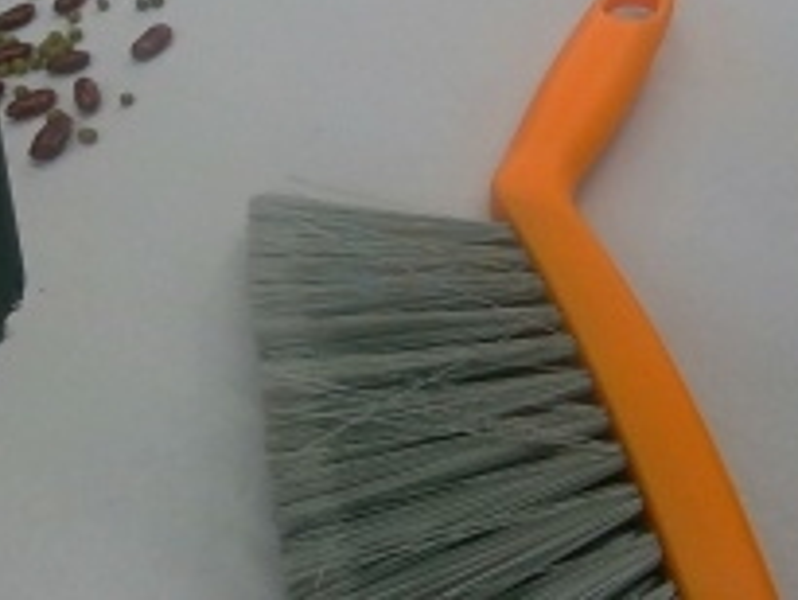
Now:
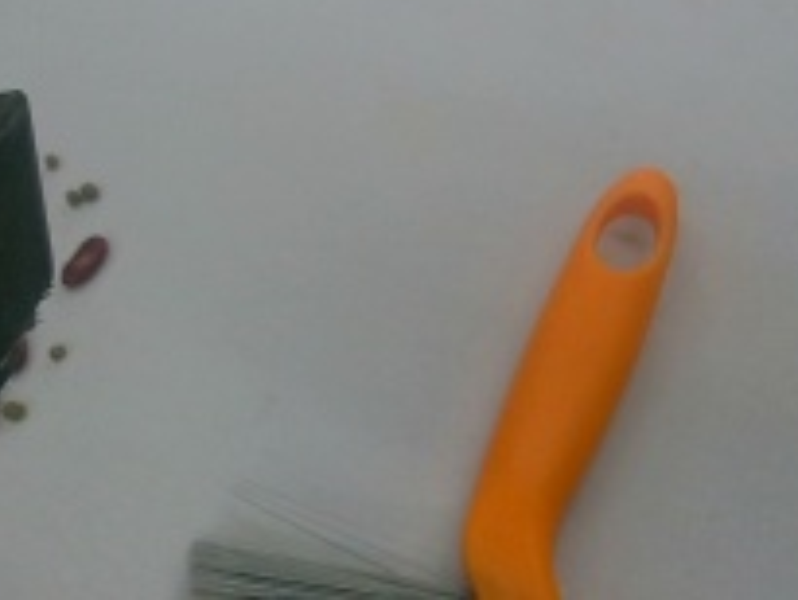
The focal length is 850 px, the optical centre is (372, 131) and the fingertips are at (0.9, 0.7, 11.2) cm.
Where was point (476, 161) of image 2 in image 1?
out of view
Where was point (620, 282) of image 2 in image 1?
[629, 28]
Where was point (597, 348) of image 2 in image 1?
[609, 65]
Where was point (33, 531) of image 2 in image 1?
[104, 216]
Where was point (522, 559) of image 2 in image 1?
[548, 191]
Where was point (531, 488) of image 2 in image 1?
[556, 151]
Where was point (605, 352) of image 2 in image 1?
[616, 68]
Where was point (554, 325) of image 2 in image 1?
[571, 54]
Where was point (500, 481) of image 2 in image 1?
[527, 144]
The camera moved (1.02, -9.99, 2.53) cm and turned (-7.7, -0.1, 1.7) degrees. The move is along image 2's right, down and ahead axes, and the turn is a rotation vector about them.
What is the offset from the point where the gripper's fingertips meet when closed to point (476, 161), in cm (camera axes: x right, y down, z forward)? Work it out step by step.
Same point in image 1: out of view, so can't triangulate
Estimated depth ≈ 25.5 cm
Right of the camera = (x - centre x) * depth / focal length = (476 - 372) * 25.5 / 850 = 3.1 cm
Down from the camera = (y - centre y) * depth / focal length = (161 - 131) * 25.5 / 850 = 0.9 cm
From the fingertips = (right, down, depth) - fingertips = (3.1, 0.9, 25.5) - (0.9, 0.7, 11.2) = (2.2, 0.2, 14.3) cm
Between the fingers? no
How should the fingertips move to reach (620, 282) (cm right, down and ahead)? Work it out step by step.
Same point in image 1: (629, 28)
Lens distortion: small
Without the rotation = (629, 28) rotated by (7.7, 0.1, -1.7) degrees = (632, -99)
Shift in y = -99 - 282 = -381 px
Pixels from centre = -99 - 131 = -230 px
Depth = (focal length * move down - pixels from centre * move ahead) / shift = (850 * (-9.99) - (-230) * 2.53) / (-381) = (-8491.5 - (-581.9)) / (-381) = -7909.6 / (-381) = 20.8 cm
Right of the camera = (x - centre x) * depth / focal length = (620 - 372) * 20.8 / 850 = 6.1 cm
Down from the camera = (y - centre y) * depth / focal length = (282 - 131) * 20.8 / 850 = 3.7 cm
From the fingertips = (right, down, depth) - fingertips = (6.1, 3.7, 20.8) - (0.9, 0.7, 11.2) = (5.2, 3.0, 9.6) cm
Between the fingers? no
